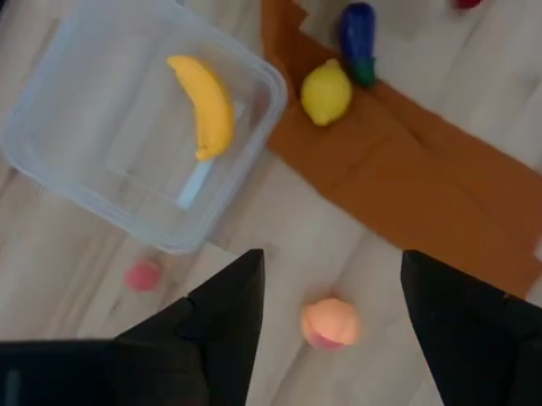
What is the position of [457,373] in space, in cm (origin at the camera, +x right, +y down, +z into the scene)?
(4.0, 3.6, 7.3)

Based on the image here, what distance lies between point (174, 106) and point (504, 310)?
331mm

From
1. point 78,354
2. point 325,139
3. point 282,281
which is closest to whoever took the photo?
point 78,354

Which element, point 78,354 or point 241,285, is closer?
point 78,354

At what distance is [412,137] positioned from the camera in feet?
1.11

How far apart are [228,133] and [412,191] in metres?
0.19

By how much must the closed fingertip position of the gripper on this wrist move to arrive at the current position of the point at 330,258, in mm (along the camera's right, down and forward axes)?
(41, 36, 259)

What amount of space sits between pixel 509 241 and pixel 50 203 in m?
0.46

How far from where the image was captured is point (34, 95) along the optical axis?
34.6 cm

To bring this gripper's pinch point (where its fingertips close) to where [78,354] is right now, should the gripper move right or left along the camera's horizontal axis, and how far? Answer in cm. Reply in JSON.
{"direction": "left", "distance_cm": 3.8}

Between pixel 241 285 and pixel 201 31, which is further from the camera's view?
pixel 201 31

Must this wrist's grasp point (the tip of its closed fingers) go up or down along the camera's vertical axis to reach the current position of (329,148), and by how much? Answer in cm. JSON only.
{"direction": "up", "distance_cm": 7.2}

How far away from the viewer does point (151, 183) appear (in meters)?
0.35

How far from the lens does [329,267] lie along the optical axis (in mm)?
368

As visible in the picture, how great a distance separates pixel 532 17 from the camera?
350 mm

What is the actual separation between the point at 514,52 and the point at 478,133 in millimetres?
90

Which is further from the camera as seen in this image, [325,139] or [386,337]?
[386,337]

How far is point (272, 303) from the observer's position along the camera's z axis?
0.37m

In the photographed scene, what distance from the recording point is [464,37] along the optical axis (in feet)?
1.15

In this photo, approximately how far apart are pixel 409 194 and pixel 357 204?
0.178 ft

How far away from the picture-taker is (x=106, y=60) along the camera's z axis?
341 mm

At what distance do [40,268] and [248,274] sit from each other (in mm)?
349

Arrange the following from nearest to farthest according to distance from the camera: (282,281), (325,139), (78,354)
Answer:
(78,354) → (325,139) → (282,281)

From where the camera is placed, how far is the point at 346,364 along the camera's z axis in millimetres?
379

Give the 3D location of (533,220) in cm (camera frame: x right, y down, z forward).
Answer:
(28.0, 1.9, 36.5)

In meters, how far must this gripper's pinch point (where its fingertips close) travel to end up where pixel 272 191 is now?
0.25

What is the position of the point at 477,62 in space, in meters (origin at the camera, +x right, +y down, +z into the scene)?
(0.209, -0.143, 0.353)
